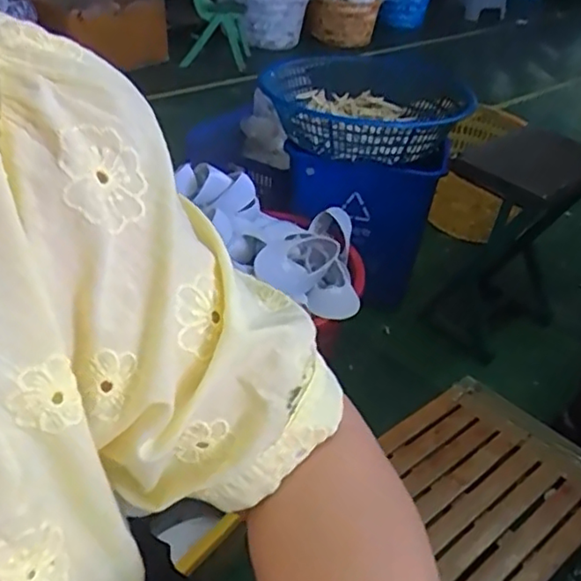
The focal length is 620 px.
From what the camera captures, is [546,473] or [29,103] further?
[546,473]

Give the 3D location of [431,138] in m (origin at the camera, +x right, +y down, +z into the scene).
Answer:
(0.319, -0.343, 1.398)

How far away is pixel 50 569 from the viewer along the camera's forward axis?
21.5cm

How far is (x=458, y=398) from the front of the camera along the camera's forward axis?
0.814 meters

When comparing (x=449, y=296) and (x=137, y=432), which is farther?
(x=449, y=296)

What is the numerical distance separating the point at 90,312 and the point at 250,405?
0.071m

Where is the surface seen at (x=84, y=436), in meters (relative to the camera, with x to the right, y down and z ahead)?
(-0.070, 0.049, 0.208)

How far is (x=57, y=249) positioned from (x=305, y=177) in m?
1.342

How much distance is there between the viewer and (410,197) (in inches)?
58.58

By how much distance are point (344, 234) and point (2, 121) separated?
1.220 meters

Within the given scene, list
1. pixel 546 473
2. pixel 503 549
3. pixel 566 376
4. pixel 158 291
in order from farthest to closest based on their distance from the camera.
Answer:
pixel 566 376
pixel 546 473
pixel 503 549
pixel 158 291

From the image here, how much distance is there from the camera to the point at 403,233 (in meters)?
1.542

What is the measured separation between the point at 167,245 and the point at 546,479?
0.650 meters

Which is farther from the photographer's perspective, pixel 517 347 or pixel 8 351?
pixel 517 347

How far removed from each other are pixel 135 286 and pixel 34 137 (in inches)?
2.21

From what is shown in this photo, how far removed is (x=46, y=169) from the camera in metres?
0.182

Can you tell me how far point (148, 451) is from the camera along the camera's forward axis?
219 millimetres

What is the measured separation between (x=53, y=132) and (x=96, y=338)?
6.6 centimetres

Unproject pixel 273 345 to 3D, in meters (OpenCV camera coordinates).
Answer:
(-0.007, 0.021, 0.235)

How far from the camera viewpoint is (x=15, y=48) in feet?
0.623

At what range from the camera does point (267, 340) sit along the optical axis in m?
0.232

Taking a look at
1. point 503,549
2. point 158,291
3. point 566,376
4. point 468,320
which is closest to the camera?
point 158,291

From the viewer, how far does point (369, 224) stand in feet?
5.051
